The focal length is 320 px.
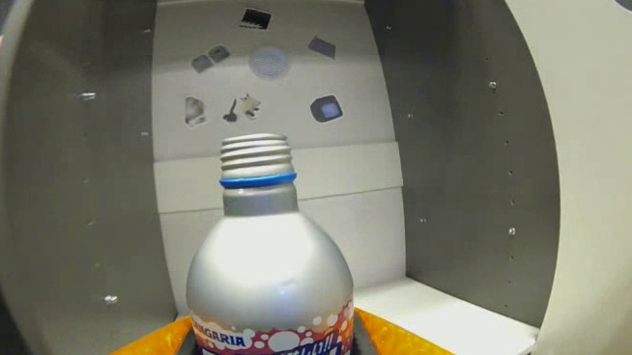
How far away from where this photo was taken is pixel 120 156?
0.827ft

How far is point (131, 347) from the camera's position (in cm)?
8.9

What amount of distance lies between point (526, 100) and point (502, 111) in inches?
1.31

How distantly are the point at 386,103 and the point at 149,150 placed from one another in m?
0.358

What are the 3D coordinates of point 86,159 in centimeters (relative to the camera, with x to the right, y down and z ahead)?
(-16.7, -1.5, 18.1)

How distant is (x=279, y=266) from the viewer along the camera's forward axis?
0.310 feet

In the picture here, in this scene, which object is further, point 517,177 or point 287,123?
point 287,123

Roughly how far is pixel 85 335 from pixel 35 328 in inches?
2.21

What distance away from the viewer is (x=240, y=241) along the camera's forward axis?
99mm

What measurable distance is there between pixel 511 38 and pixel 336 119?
0.283m

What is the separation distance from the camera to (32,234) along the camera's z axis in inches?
4.14

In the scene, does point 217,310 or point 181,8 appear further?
point 181,8

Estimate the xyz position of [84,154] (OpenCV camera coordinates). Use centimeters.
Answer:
(-16.6, -1.9, 17.7)

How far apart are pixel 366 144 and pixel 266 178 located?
36.4 cm

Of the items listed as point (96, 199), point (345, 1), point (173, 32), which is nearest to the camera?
point (96, 199)

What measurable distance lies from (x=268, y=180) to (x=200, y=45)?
410 mm

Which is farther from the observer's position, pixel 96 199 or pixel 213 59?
pixel 213 59

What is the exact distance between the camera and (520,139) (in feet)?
0.794

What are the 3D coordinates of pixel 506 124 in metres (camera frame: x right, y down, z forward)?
(0.188, -0.056, 0.257)

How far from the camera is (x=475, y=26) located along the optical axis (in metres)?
0.262

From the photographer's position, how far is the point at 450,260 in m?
0.348

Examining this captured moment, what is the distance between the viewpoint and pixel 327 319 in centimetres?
9.4

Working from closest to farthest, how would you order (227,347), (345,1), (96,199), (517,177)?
(227,347), (96,199), (517,177), (345,1)
